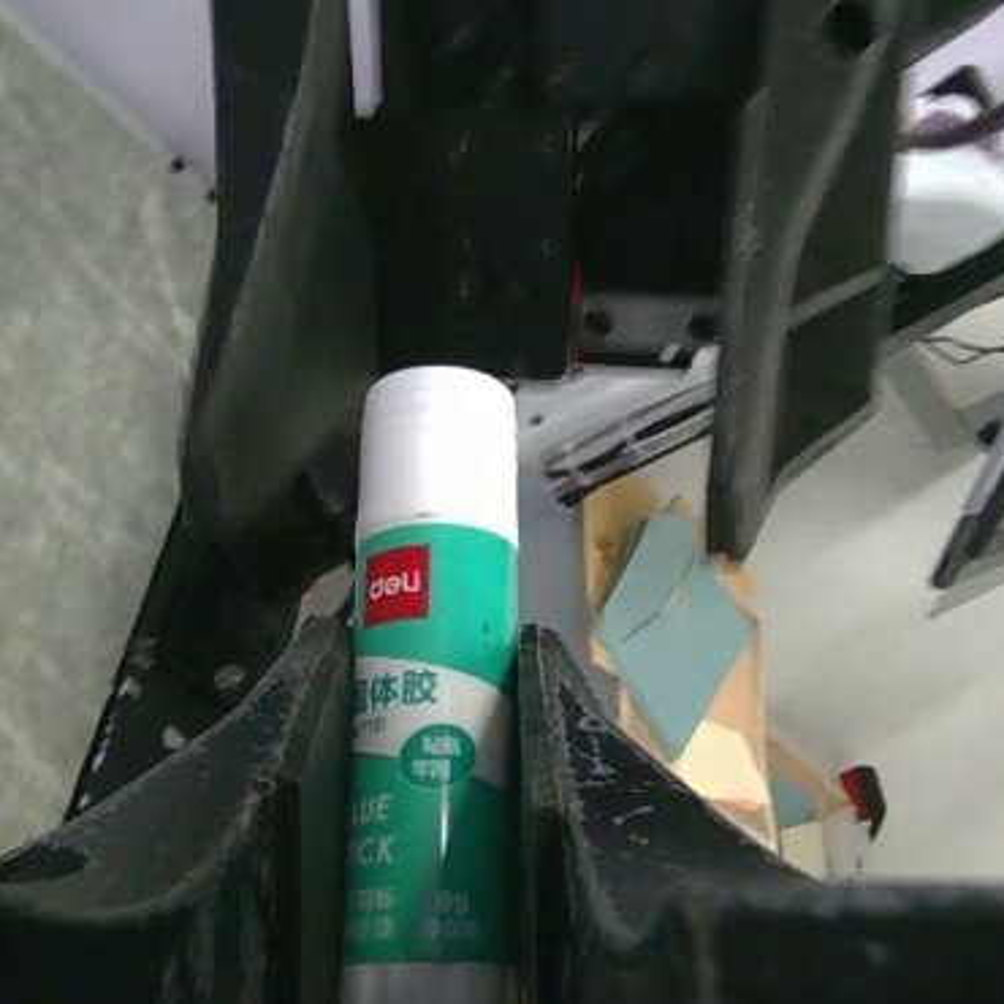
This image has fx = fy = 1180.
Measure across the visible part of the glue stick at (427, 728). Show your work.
Actual size ≈ 1.4 cm
Endpoints: (354, 728), (511, 728)
Size in pixels = 511 − 354 = 157 px
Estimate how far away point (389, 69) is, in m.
0.212
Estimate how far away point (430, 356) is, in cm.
22.3
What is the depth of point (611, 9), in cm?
19.7
